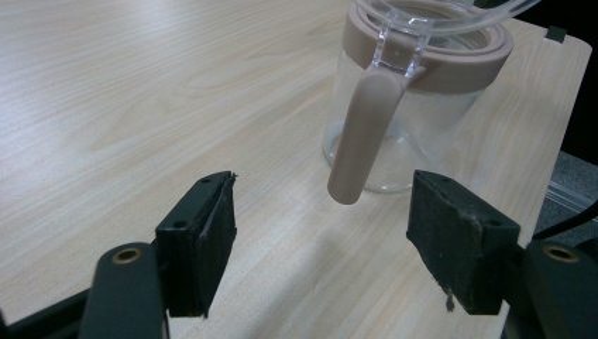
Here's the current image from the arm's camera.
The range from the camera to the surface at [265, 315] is 13.9 centimeters.
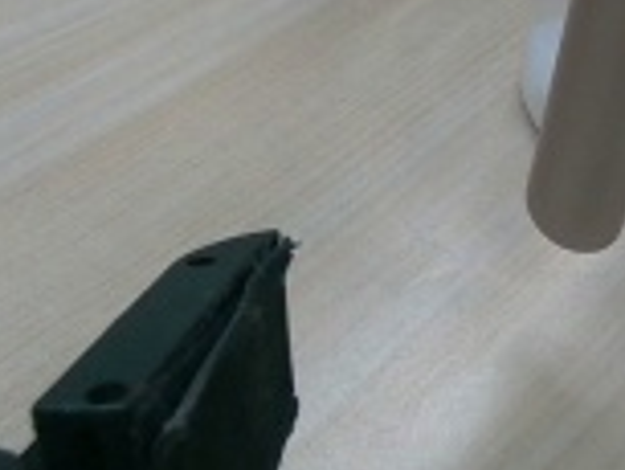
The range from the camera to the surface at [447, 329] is 16.3 centimeters.
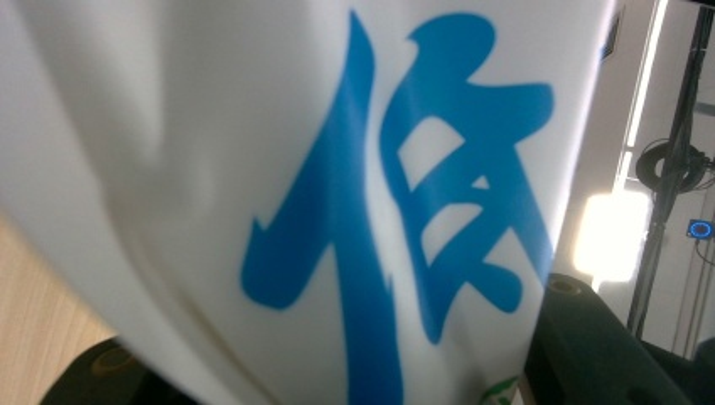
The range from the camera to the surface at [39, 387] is 16.1 centimeters.
